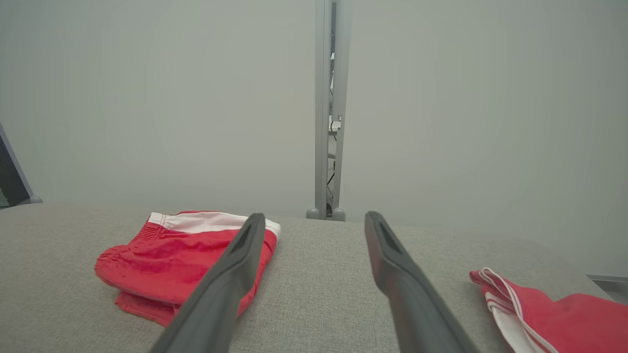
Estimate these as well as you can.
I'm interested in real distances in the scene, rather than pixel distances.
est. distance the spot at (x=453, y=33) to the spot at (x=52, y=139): 1098mm
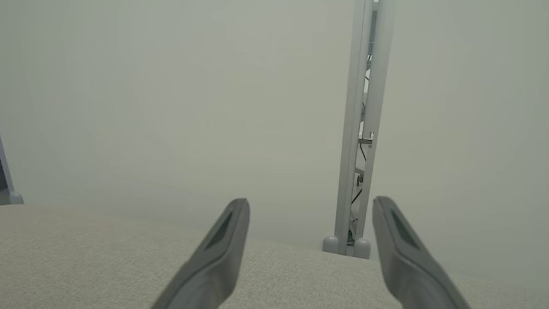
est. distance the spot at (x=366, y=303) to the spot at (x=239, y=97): 519mm
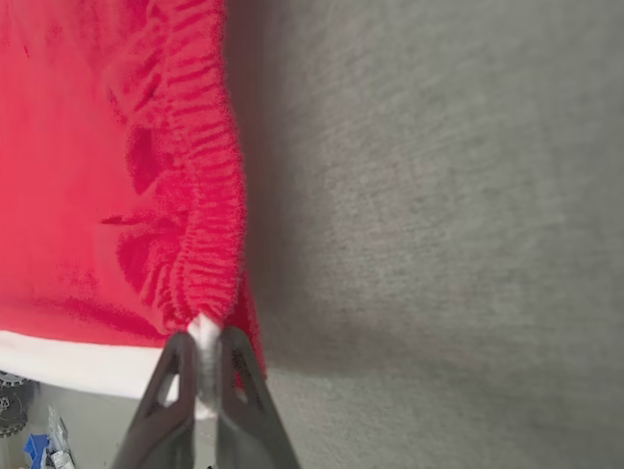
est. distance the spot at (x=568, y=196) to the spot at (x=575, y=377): 28mm
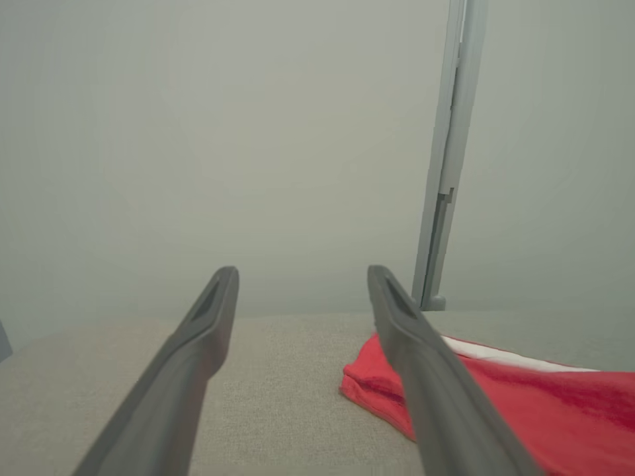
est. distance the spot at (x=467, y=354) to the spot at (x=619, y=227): 723mm
